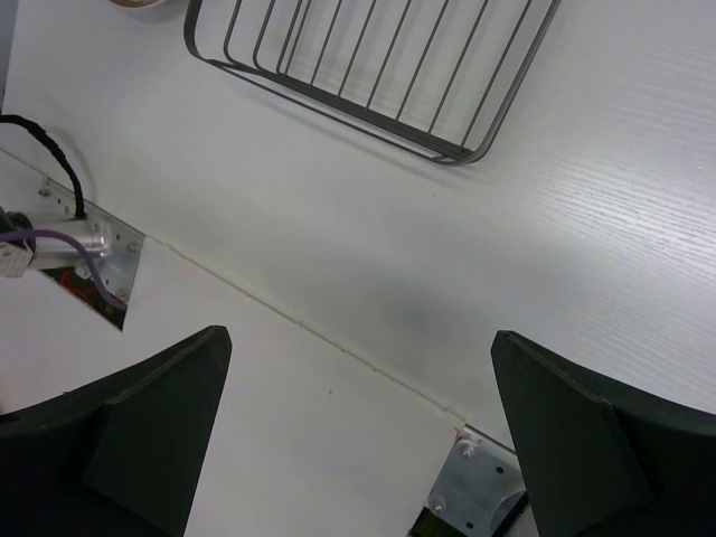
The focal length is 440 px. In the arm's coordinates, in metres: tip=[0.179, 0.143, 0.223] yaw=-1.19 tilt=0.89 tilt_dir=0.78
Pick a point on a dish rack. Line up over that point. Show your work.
Dish rack: at (423, 75)
Where the gripper would land: (481, 286)
Gap right in the image ~ -0.047 m
Gap up in the image ~ 0.173 m
Image right, in the arm's axes = (cos(yaw), sin(yaw)) = (cos(-1.19), sin(-1.19)) = (0.372, -0.928)
Image up, in the arm's axes = (-sin(yaw), cos(yaw)) = (0.928, 0.372)
Move = gap right * image right + gap up * image up = -0.047 * (0.372, -0.928) + 0.173 * (0.928, 0.372) = (0.143, 0.108) m
New position = tip + move = (0.179, 0.143) + (0.143, 0.108) = (0.322, 0.251) m
Length of the move = sqrt(0.143**2 + 0.108**2) = 0.179 m
Lined up to begin with (within 0.02 m)? 0.179 >= 0.02, so no
